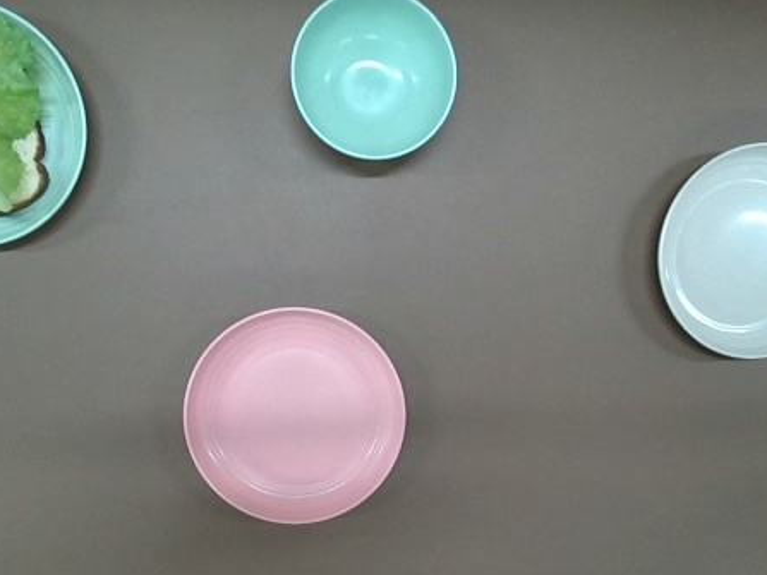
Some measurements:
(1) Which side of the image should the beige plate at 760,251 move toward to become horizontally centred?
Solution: Left
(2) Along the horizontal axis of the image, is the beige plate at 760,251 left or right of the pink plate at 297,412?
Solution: Right
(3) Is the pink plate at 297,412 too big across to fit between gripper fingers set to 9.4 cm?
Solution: Yes
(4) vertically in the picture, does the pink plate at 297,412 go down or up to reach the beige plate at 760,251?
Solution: Up
